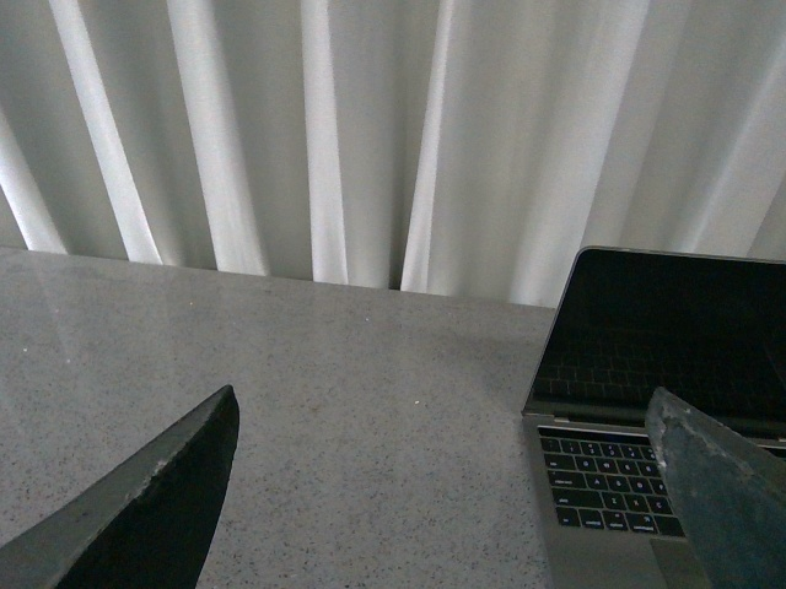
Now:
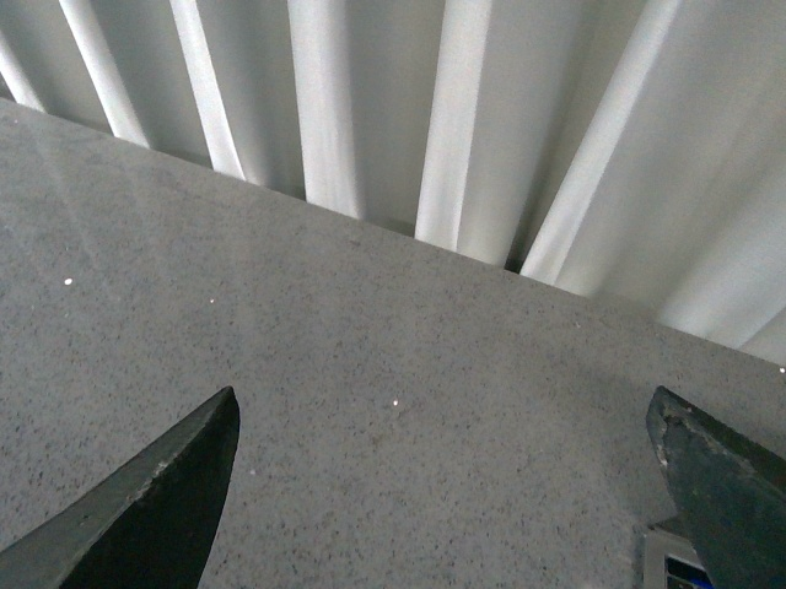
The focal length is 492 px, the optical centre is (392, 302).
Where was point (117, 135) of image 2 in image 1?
[32, 249]
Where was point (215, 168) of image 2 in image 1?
[132, 260]
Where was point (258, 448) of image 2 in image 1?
hidden
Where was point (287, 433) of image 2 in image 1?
[243, 418]
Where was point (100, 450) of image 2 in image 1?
[82, 462]
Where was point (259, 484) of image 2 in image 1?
hidden
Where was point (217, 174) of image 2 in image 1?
[136, 264]
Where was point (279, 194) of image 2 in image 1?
[194, 269]
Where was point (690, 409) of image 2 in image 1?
on the gripper
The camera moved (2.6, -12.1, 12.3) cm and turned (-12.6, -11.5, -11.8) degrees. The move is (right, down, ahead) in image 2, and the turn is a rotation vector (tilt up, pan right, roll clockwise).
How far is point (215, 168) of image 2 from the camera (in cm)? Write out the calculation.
Match in image 1: (132, 260)
Lens distortion: small
Corrected for the turn = (132, 260) rotated by (12.6, 11.5, 11.8) degrees = (261, 113)
Shift in y = 113 − 168 = -55 px
Pixels from centre = 113 − 302 = -189 px
Depth = (focal length × move down − pixels from centre × move ahead) ÷ shift = (492 × (-12.1) − (-189) × 12.3) ÷ (-55) = (-5953.2 − (-2324.7)) ÷ (-55) = -3628.5 ÷ (-55) = 66.0 cm
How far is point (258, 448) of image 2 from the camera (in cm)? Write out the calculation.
Match in image 1: hidden, so can't triangulate
Depth by eye ≈ 37.6 cm
